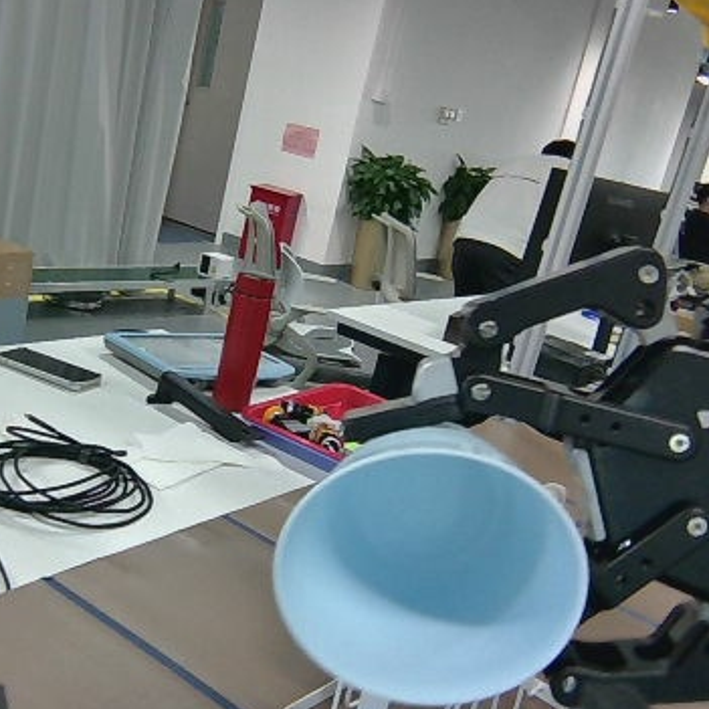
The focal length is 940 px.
The light-blue cup at <431, 574> has a depth from the camera of 11.2 in.
A grasp on the light-blue cup at <431, 574> requires a jaw opening of about 3.0 in.
